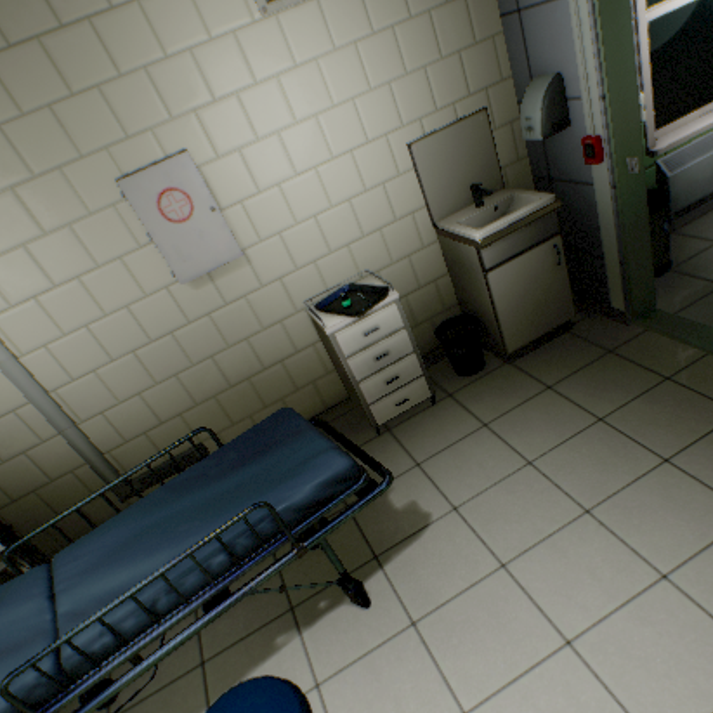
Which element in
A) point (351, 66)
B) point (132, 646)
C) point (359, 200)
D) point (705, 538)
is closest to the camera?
point (132, 646)

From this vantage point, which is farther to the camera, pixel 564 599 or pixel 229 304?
pixel 229 304

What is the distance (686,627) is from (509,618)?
70 centimetres

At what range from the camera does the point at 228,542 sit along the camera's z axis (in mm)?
2113

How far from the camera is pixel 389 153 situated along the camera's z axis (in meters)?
3.74

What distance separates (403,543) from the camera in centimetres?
285

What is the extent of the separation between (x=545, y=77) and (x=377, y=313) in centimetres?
172

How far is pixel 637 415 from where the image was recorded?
9.69 ft

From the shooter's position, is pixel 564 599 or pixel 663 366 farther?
pixel 663 366

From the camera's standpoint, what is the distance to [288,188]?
3.63 meters

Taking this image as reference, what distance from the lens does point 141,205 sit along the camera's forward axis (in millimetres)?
3240

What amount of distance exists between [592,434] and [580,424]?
125 millimetres

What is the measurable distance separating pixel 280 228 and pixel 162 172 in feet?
2.39

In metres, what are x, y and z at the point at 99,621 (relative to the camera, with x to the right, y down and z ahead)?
(-0.86, 0.90, 1.88)

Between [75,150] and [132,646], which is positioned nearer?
[132,646]

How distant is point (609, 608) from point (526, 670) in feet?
1.43

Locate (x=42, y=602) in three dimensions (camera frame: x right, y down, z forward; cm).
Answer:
(-124, 99, 226)

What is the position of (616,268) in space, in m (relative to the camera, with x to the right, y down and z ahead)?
(1.73, -0.58, 3.61)

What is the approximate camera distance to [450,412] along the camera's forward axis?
3.70m

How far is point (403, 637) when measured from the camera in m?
2.36

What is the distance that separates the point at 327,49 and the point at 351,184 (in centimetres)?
71

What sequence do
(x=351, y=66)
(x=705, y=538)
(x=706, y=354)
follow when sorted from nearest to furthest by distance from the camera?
1. (x=705, y=538)
2. (x=706, y=354)
3. (x=351, y=66)

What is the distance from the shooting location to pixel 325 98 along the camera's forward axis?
3.54 m
